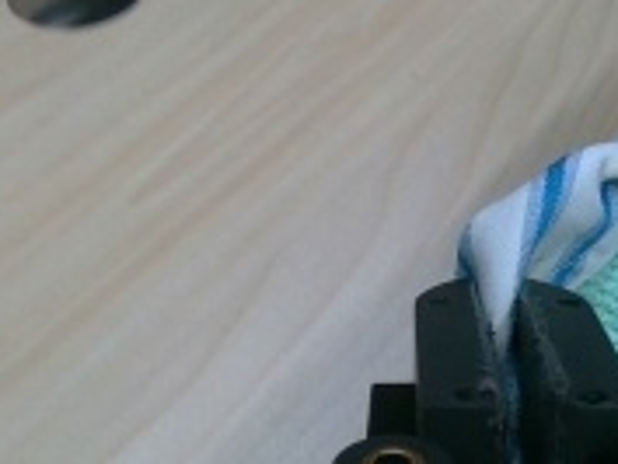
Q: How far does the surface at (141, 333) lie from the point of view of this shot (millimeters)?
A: 212 millimeters
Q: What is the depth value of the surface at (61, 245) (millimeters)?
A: 233 millimeters
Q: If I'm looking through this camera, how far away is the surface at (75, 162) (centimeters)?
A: 25 centimeters
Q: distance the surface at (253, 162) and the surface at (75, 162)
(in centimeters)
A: 6 centimeters
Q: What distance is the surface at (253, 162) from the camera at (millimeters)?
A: 251 millimeters
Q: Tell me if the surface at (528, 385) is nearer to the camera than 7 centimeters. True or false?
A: false
